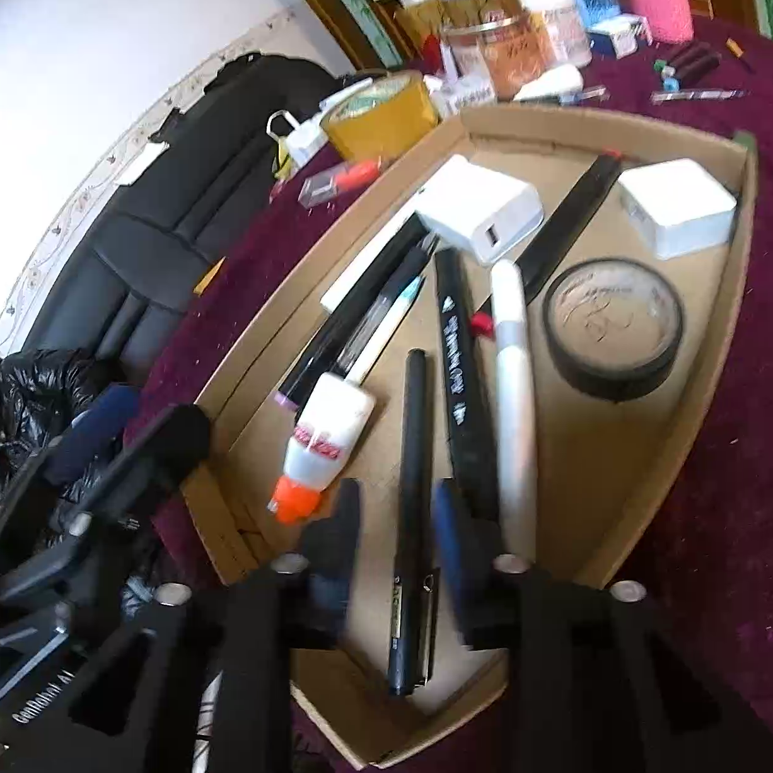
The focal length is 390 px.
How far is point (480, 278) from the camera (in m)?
0.188
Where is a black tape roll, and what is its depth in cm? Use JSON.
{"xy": [615, 332], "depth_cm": 14.0}
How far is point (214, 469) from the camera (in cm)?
21.5
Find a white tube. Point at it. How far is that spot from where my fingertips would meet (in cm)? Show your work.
Where the fingertips would meet: pixel (397, 494), depth ≈ 12.9 cm
White tube: pixel (511, 389), depth ≈ 13.3 cm
Forward = object depth − fingertip depth = 13.3 − 12.9 = 0.4 cm
Right of the fingertips ≈ 4.1 cm
Down from the fingertips ≈ -3.6 cm
Total distance = √(forward² + right² + down²) = √(0.4² + 4.1² + (-3.6)²) = 5.5 cm
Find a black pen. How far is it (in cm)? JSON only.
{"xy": [413, 509], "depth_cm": 14.1}
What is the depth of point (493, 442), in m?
0.136
